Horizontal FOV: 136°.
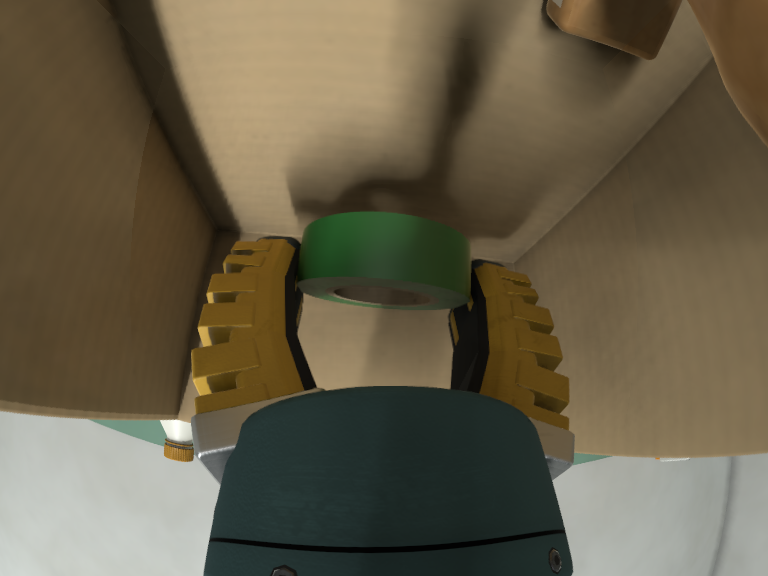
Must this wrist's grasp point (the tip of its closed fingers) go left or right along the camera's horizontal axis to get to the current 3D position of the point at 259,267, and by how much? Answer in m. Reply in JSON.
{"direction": "left", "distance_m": 0.037}

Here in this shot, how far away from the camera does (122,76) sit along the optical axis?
0.212ft

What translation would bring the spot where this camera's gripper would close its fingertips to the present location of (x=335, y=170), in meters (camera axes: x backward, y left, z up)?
(-0.009, 0.019, 0.052)

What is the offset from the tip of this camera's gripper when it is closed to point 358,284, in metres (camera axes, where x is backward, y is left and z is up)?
(0.023, 0.007, 0.004)

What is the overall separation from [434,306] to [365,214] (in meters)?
0.053

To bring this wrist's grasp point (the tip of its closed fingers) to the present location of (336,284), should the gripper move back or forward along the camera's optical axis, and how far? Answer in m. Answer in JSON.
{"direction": "back", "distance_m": 0.020}

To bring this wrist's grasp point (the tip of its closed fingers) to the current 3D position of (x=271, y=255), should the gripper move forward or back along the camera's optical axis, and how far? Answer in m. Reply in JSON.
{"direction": "back", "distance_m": 0.019}

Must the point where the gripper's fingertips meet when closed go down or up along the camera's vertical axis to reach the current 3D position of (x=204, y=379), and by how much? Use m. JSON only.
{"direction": "down", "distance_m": 0.016}

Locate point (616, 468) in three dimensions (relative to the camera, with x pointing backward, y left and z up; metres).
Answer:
(-0.426, -0.433, -0.336)

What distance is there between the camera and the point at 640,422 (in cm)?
7.9

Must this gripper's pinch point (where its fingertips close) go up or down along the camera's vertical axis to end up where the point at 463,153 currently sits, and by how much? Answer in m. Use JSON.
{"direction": "up", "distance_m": 0.054}

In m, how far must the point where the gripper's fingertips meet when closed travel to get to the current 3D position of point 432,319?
0.063

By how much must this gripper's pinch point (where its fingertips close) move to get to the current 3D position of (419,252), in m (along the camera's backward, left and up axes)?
(0.030, -0.011, 0.013)

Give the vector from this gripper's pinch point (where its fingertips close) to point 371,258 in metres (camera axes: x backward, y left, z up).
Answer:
(0.032, 0.002, 0.011)

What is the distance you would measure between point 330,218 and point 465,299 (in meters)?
0.051

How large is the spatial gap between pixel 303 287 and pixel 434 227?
0.162 ft

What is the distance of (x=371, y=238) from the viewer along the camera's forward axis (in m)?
0.087

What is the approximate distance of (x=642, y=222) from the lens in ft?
0.294

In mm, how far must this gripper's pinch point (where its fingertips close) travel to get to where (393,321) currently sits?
54

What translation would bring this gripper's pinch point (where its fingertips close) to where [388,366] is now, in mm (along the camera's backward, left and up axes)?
(-43, -3, -37)
